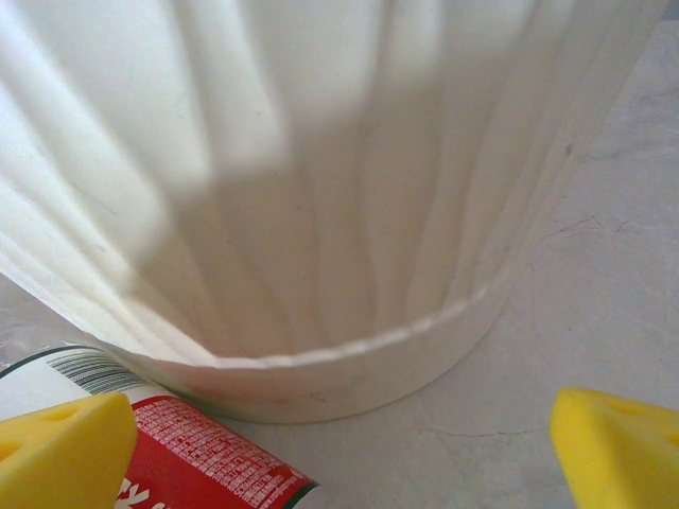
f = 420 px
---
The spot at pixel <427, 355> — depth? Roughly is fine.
about 14cm
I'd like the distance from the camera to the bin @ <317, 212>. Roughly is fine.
about 7cm
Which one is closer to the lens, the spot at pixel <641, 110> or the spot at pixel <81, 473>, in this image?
the spot at pixel <81, 473>
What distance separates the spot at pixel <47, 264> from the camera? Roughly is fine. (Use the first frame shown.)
about 8cm
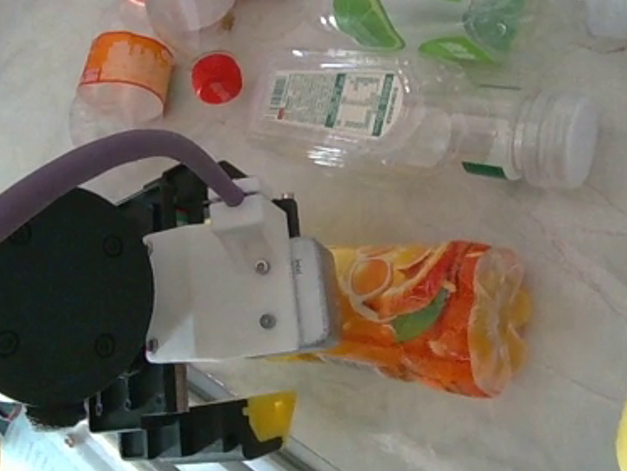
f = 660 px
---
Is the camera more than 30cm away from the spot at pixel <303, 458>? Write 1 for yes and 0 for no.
1
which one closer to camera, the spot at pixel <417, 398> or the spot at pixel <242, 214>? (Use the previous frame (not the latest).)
the spot at pixel <242, 214>
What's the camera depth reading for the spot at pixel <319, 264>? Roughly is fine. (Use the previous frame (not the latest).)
about 8cm
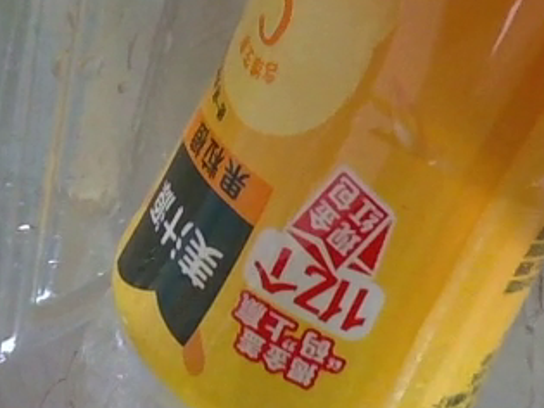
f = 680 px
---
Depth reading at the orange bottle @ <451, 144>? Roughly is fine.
about 7cm
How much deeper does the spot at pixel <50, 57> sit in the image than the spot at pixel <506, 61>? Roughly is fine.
about 9cm
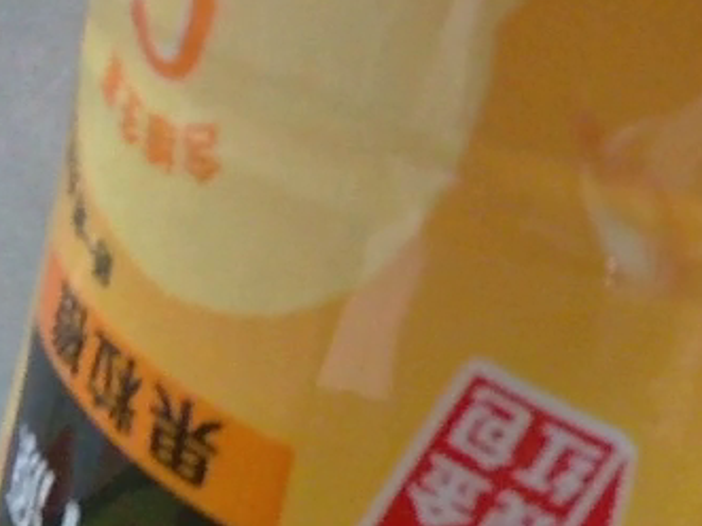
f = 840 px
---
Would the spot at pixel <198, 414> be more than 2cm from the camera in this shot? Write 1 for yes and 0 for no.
1
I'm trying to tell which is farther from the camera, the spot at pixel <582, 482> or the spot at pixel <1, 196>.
the spot at pixel <1, 196>
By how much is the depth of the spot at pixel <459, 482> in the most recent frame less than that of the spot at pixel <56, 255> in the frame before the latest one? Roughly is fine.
11cm
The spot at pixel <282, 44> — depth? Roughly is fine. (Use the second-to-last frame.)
about 8cm
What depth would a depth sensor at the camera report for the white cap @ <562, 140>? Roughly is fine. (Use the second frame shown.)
about 26cm
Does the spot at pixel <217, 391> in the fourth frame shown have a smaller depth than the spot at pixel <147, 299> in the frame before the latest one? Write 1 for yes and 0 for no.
1
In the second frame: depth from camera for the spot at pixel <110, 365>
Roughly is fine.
about 18cm
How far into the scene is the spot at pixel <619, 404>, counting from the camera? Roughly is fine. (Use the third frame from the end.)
about 27cm
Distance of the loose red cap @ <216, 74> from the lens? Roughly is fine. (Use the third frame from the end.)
about 38cm
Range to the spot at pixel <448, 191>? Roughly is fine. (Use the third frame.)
about 7cm
